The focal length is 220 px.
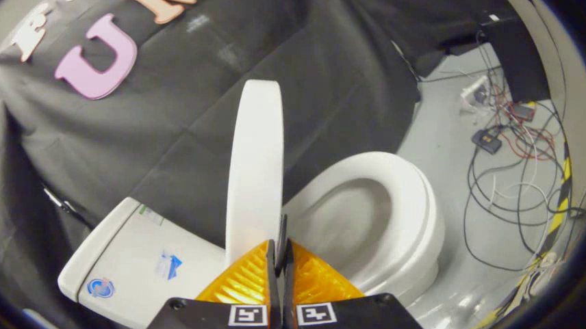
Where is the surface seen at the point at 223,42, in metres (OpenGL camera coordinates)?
(-0.218, 0.448, -0.594)

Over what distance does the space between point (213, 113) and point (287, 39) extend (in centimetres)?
40.9

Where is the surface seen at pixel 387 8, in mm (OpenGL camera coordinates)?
(487, 873, -769)

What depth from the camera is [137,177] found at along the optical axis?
21.82 inches

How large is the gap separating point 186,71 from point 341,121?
22.36 inches

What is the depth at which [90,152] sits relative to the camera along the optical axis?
478mm

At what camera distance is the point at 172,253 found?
1.204ft

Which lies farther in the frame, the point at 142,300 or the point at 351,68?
the point at 351,68

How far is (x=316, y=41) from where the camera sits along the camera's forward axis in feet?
2.40

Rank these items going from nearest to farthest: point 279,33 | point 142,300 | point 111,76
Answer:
point 142,300
point 111,76
point 279,33

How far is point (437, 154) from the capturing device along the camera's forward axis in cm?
67.9

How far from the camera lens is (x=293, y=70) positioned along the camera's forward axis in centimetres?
70.7

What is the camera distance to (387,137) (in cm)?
87.8

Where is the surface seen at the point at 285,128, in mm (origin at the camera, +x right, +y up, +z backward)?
(-22, 134, -713)

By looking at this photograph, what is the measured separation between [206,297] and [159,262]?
34.4 centimetres

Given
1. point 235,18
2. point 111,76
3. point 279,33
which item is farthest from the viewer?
point 279,33

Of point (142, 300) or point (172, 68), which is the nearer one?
point (142, 300)

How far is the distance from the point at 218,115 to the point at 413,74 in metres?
0.97

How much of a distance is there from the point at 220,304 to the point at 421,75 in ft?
4.42

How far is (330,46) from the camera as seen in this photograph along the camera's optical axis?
75.6 centimetres

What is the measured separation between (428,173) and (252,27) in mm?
823

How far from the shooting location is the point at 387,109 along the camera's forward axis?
871 millimetres

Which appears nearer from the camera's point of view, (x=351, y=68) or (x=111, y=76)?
(x=111, y=76)
